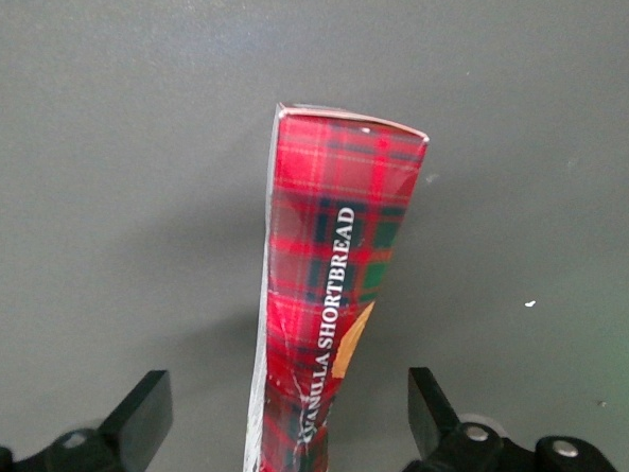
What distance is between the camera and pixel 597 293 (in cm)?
26.5

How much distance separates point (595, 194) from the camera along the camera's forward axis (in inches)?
9.57

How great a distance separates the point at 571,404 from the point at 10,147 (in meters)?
0.38

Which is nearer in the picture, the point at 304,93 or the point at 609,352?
the point at 304,93

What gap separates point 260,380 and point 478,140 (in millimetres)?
168

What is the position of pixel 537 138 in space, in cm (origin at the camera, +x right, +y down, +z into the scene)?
(12.4, -5.4, 22.7)

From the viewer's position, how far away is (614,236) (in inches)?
9.99

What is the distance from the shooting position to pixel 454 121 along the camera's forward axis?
219 millimetres

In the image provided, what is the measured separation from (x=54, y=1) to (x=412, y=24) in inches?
6.37

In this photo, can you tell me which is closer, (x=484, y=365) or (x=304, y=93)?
(x=304, y=93)

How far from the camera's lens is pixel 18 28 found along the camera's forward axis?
18.1 centimetres

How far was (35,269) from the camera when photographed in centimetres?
21.3

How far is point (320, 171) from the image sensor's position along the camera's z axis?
0.374ft

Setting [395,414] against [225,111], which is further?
[395,414]

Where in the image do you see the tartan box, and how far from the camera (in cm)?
[330,300], 12.3 cm

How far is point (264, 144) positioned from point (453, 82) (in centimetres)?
10.3

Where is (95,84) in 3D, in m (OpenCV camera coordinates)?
(-0.101, -0.070, 0.191)

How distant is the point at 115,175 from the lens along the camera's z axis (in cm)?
20.4
